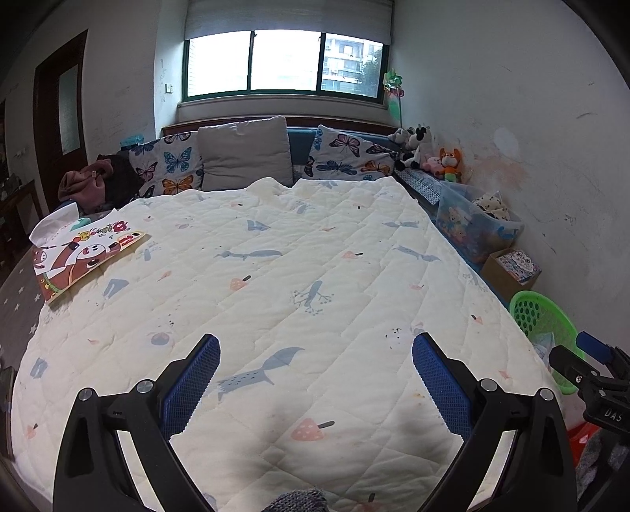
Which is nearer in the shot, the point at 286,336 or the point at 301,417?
the point at 301,417

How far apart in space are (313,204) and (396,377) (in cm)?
40.4

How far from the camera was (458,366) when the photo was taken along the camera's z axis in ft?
0.250

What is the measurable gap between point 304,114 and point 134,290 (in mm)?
2195

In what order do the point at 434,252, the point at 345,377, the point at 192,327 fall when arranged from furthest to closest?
the point at 434,252
the point at 192,327
the point at 345,377

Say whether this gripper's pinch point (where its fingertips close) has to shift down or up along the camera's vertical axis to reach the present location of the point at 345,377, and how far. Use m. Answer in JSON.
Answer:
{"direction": "down", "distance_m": 0.072}

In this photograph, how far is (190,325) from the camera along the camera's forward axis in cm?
25.2

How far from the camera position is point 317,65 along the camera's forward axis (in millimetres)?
1765

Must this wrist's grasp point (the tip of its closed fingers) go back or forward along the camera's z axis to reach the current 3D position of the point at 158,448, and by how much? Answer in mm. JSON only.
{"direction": "back", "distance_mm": 92}

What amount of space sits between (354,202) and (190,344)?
0.452 m

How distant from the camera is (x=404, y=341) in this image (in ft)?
0.841

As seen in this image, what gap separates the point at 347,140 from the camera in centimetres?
144.7

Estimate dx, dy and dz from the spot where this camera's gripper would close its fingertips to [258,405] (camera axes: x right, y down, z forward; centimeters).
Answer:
(-5.0, 8.9, 5.9)

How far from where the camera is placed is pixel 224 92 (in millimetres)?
1784

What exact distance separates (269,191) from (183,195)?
228 mm

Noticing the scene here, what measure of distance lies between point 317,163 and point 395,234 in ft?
3.994

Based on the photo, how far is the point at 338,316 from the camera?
0.281 metres

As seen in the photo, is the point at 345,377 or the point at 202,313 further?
the point at 202,313

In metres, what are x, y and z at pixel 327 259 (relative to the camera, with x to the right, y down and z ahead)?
(0.021, -0.013, 0.368)

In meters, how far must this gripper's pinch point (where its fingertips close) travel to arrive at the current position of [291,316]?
0.150

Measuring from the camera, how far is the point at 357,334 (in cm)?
26.2

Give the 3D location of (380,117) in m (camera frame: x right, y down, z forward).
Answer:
(0.663, -1.493, 2.001)

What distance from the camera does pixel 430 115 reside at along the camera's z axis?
1372mm

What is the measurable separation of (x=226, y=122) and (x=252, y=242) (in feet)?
6.088

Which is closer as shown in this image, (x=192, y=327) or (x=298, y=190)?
(x=192, y=327)

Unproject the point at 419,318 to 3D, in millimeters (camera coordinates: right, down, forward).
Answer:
(134, 64, 286)

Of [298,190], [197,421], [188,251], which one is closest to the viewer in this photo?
[197,421]
